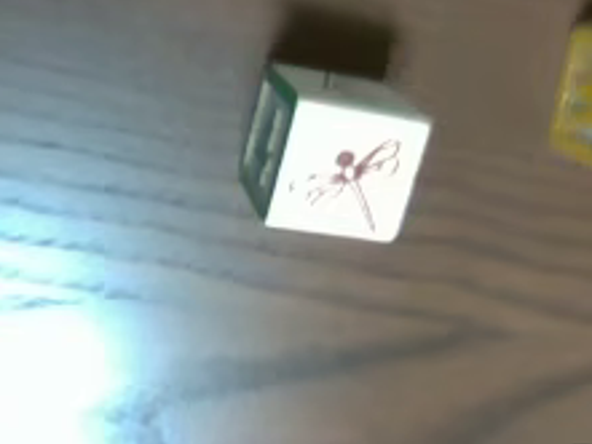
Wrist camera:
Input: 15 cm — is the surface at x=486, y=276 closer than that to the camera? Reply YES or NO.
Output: NO
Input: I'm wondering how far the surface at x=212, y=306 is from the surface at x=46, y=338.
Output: My estimate is 4.3 cm.
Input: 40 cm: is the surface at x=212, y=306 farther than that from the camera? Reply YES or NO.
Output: NO
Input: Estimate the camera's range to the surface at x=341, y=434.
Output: Its depth is about 25.5 cm.
